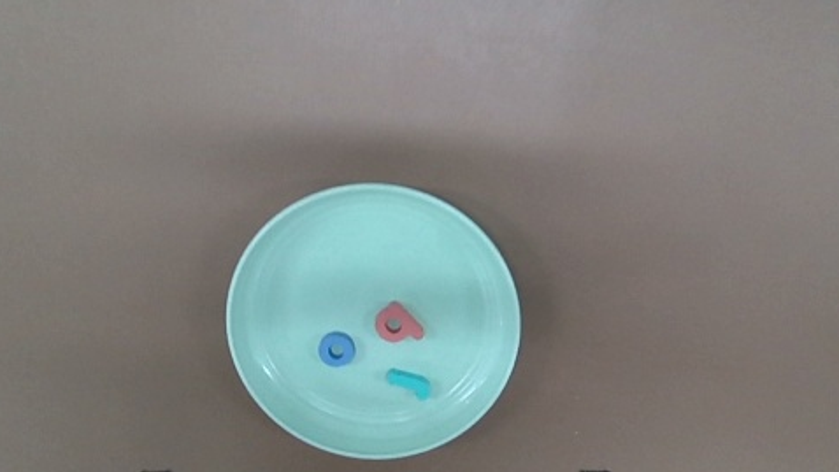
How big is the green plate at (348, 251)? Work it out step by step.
Real size ≈ 19.9 cm
Edge pixels: (227, 321), (518, 321)
Size in pixels = 518 - 227 = 291 px
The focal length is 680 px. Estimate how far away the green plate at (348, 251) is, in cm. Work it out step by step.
Distance from the camera = focal length * real size / size in pixels = 680 * 19.9 / 291 = 46.5 cm
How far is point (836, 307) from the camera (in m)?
0.48
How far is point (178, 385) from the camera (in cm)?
50.4
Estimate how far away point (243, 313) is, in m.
0.47
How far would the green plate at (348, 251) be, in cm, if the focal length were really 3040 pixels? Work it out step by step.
Distance from the camera = focal length * real size / size in pixels = 3040 * 19.9 / 291 = 207.9 cm
